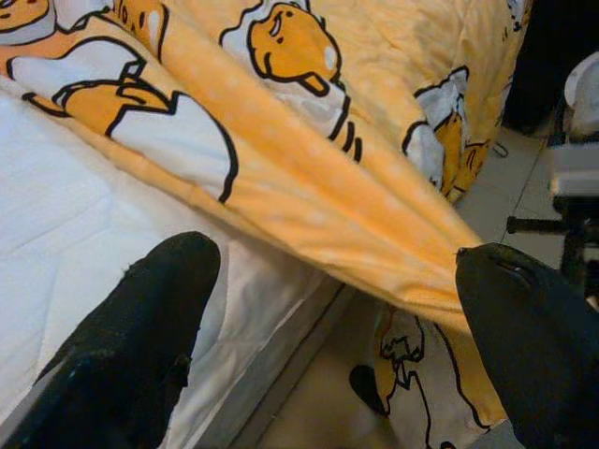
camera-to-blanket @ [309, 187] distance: 29 cm.
